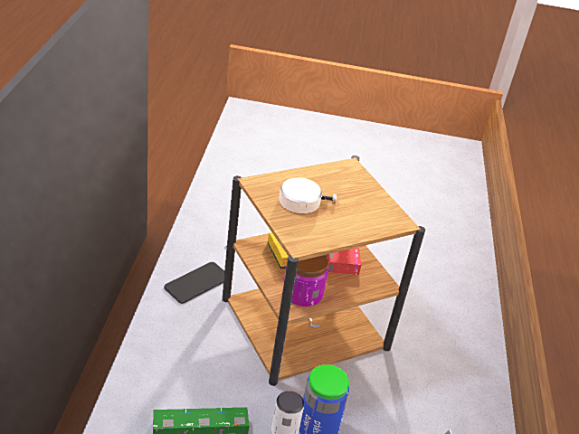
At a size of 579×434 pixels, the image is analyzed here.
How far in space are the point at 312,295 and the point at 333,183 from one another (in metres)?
0.25

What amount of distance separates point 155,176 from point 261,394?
1.91 metres

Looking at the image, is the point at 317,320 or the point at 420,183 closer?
the point at 317,320

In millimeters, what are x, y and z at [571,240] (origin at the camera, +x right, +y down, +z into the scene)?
(1242, 102, 3359)

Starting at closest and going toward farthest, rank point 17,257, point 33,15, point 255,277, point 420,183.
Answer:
point 255,277
point 17,257
point 420,183
point 33,15

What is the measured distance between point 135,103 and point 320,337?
1.16 m

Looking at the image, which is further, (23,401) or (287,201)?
(23,401)

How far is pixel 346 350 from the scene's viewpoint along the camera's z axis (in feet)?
5.66

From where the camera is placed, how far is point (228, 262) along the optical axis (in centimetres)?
173.9

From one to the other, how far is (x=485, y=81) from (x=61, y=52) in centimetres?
323.2

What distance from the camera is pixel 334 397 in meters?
1.44

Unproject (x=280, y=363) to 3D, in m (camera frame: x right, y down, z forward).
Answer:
(-0.020, 0.305, 1.592)

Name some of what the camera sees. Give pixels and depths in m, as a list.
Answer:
- box [345,261]: 1.657 m

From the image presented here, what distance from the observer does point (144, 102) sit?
103.45 inches

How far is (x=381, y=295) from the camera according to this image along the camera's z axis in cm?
162.9

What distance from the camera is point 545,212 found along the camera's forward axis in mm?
3507

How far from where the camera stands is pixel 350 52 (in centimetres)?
460.0

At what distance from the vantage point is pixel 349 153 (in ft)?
7.89
